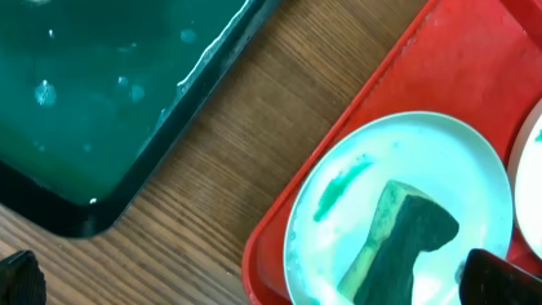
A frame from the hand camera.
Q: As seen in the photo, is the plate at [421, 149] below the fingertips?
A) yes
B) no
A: B) no
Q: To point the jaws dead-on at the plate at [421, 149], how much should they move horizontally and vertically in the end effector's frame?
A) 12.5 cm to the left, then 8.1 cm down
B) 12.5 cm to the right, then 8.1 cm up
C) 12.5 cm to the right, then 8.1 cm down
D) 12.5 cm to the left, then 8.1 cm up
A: C) 12.5 cm to the right, then 8.1 cm down
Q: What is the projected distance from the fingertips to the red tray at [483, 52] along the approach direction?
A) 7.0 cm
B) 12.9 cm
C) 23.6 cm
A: C) 23.6 cm
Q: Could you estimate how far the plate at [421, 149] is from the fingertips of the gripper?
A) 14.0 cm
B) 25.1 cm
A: B) 25.1 cm
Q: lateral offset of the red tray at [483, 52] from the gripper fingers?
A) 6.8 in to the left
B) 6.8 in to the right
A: B) 6.8 in to the right
